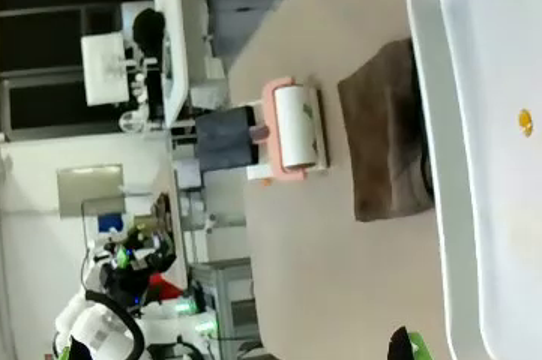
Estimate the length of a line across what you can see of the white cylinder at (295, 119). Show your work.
Real size ≈ 10.5 cm
Edge pixels: (293, 86), (300, 166)
Size in pixels = √((300 − 293)² + (166 − 86)²) = 80 px
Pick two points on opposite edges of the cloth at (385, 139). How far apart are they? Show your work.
Real size ≈ 16.4 cm
Edge pixels: (375, 55), (395, 216)
Size in pixels = √((395 − 375)² + (216 − 55)²) = 162 px
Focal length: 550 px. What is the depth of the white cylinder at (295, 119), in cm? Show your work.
Depth = focal length × real size ÷ size in pixels = 550 × 10.5 ÷ 80 = 72.2 cm
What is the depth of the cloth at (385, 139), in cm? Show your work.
Depth = focal length × real size ÷ size in pixels = 550 × 16.4 ÷ 162 = 55.7 cm
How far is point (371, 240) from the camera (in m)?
0.610
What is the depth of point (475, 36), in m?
0.386
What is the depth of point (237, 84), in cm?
113.8
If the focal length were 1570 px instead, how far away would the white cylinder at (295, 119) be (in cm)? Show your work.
Depth = focal length × real size ÷ size in pixels = 1570 × 10.5 ÷ 80 = 206.1 cm
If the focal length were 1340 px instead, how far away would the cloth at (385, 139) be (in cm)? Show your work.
Depth = focal length × real size ÷ size in pixels = 1340 × 16.4 ÷ 162 = 135.7 cm
